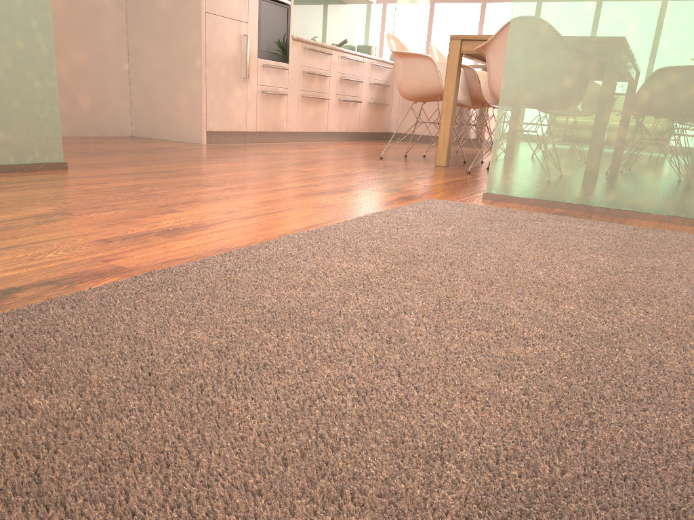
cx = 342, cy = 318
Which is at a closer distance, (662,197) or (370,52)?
(662,197)

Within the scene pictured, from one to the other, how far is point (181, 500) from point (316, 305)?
50 centimetres

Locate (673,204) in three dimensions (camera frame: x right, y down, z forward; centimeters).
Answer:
(122, -42, 221)

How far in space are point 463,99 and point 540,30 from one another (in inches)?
84.6

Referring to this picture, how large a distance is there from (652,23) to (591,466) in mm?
2115

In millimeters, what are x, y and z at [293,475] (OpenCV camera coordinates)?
(-42, 134, 508)

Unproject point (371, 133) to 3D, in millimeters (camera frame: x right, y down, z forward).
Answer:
(343, -2163, 7014)

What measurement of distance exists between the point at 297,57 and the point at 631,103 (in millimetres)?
3789

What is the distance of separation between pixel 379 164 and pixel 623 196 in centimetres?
183

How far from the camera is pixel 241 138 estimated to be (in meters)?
4.90

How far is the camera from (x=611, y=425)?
623 millimetres

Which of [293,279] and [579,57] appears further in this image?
[579,57]

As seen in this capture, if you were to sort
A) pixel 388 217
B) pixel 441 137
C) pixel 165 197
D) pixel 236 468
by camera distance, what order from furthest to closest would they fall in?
pixel 441 137 → pixel 165 197 → pixel 388 217 → pixel 236 468

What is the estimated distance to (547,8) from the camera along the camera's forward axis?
224cm

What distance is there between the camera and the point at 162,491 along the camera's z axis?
1.56 ft

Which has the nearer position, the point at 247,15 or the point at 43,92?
the point at 43,92

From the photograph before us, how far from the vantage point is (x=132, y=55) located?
4577 mm

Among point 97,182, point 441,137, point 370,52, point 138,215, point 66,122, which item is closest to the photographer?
point 138,215

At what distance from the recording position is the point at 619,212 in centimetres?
229

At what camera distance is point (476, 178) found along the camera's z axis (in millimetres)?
3400

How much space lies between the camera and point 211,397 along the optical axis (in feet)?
2.04

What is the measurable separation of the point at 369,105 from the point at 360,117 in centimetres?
24

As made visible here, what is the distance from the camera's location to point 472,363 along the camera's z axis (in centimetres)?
76
